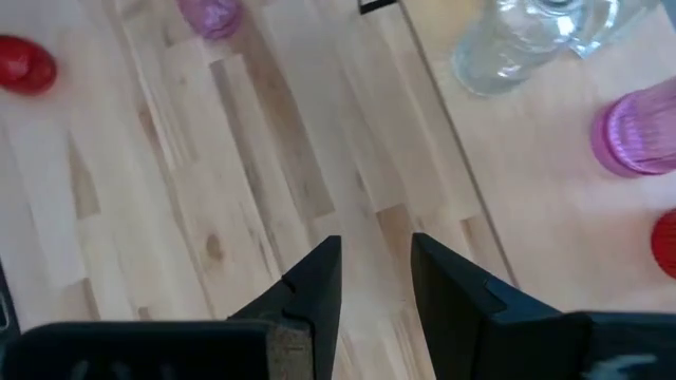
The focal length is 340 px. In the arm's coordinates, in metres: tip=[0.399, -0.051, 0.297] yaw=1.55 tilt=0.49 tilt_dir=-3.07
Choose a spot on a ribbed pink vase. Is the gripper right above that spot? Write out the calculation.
Ribbed pink vase: at (635, 125)
Going straight down, the gripper lands at: (365, 237)
Gap right in the picture ≈ 0.185 m
Gap up in the picture ≈ 0.079 m
Picture right, in the arm's axes = (cos(yaw), sin(yaw)) = (cos(1.55), sin(1.55)) = (0.021, 1.000)
Picture up, in the arm's axes = (-sin(yaw), cos(yaw)) = (-1.000, 0.021)
Move = gap right * picture right + gap up * picture up = 0.185 * (0.021, 1.000) + 0.079 * (-1.000, 0.021) = (-0.075, 0.187) m
Target = tip + move = (0.399, -0.051) + (-0.075, 0.187) = (0.324, 0.136) m
Length of the move = sqrt((-0.075)^2 + 0.187^2) = 0.201 m
Lined up (within 0.02 m)? 0.201 >= 0.02, so no
